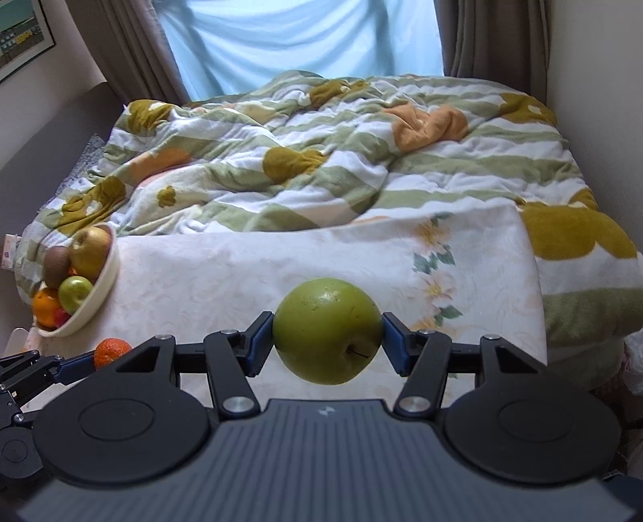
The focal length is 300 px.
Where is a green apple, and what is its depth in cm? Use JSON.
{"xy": [327, 335], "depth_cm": 11.2}
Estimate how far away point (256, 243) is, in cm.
31.3
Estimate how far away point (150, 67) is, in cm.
112.7
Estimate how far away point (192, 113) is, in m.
0.930
